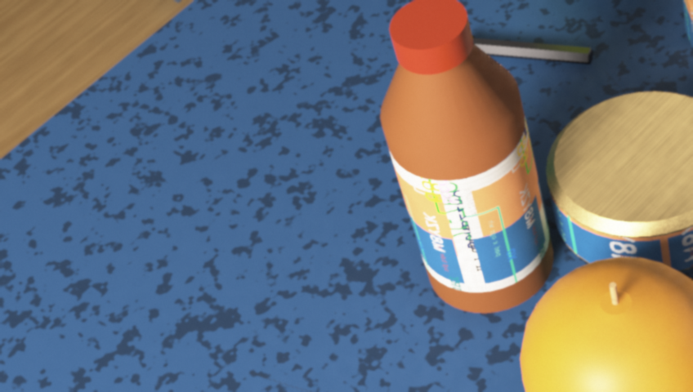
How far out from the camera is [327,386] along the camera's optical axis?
2.122 feet

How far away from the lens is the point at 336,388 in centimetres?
64.5

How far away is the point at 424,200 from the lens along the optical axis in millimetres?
608

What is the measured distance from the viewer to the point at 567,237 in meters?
0.656

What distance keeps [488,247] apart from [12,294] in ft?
0.810

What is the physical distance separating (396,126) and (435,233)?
0.187 feet

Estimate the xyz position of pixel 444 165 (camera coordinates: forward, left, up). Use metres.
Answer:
(0.585, -0.038, 0.012)

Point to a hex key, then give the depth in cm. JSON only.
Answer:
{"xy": [535, 51], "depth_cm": 74.7}

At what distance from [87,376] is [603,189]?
246mm

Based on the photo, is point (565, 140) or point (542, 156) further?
point (542, 156)

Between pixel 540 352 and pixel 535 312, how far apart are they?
2.0 centimetres

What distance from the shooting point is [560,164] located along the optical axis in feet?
2.144

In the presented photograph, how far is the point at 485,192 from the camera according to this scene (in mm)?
598

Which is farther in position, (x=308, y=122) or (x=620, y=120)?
(x=308, y=122)

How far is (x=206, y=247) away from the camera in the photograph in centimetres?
71.9

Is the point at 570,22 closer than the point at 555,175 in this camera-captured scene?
No

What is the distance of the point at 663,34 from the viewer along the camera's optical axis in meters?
0.743

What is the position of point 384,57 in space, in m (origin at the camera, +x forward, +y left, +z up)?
(0.780, -0.020, 0.072)
